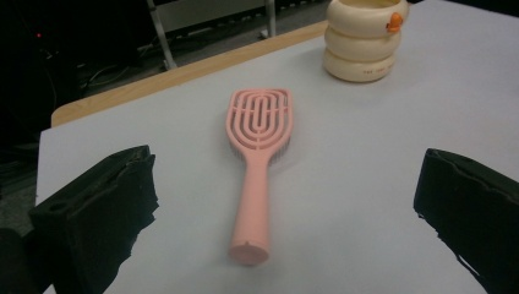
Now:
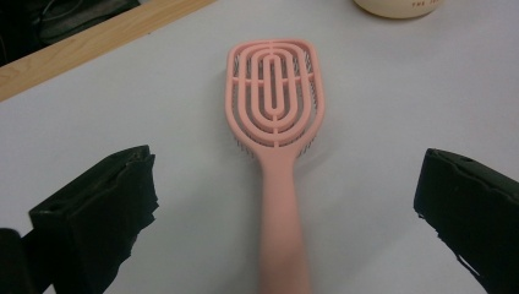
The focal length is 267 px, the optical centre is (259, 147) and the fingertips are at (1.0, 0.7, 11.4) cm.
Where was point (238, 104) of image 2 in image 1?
[234, 123]
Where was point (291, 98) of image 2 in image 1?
[271, 121]
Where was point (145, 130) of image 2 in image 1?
[162, 145]
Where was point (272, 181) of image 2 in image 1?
[251, 169]
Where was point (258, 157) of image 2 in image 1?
[245, 156]
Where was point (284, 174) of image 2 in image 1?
[261, 165]
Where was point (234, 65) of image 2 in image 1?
[235, 100]
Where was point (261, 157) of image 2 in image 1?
[246, 155]
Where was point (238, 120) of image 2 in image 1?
[233, 132]
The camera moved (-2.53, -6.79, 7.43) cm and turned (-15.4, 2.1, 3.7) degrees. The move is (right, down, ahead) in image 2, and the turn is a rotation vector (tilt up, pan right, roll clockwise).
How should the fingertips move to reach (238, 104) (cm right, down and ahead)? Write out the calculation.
Match in image 1: (234, 123)
Lens distortion: small
Corrected for the turn = (234, 123) rotated by (15.4, -2.1, -3.7) degrees = (218, 49)
Parallax in y = 49 - 104 = -55 px
Pixels from centre = 49 - 147 = -98 px
Depth = (focal length × move down - pixels from centre × move ahead) / parallax = (267 × (-6.79) - (-98) × 7.43) / (-55) = (-1812.93 - (-728.14)) / (-55) = -1084.79 / (-55) = 19.7 cm
Right of the camera = (x - centre x) × depth / focal length = (238 - 259) × 19.7 / 267 = -1.5 cm
Down from the camera = (y - centre y) × depth / focal length = (104 - 147) × 19.7 / 267 = -3.2 cm
Offset = (right, down, depth) - fingertips = (-1.5, -3.2, 19.7) - (1.0, 0.7, 11.4) = (-2.5, -3.9, 8.3) cm
Would the fingertips close on that exact spot? no
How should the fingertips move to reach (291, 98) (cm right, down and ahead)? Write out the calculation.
Match in image 1: (271, 121)
Lens distortion: small
Corrected for the turn = (271, 121) rotated by (15.4, -2.1, -3.7) degrees = (257, 44)
Parallax in y = 44 - 98 = -54 px
Pixels from centre = 44 - 147 = -103 px
Depth = (focal length × move down - pixels from centre × move ahead) / parallax = (267 × (-6.79) - (-103) × 7.43) / (-54) = (-1812.93 - (-765.29)) / (-54) = -1047.64 / (-54) = 19.4 cm
Right of the camera = (x - centre x) × depth / focal length = (291 - 259) × 19.4 / 267 = 2.3 cm
Down from the camera = (y - centre y) × depth / focal length = (98 - 147) × 19.4 / 267 = -3.6 cm
Offset = (right, down, depth) - fingertips = (2.3, -3.6, 19.4) - (1.0, 0.7, 11.4) = (1.3, -4.3, 8.0) cm
Would the fingertips close on that exact spot? no
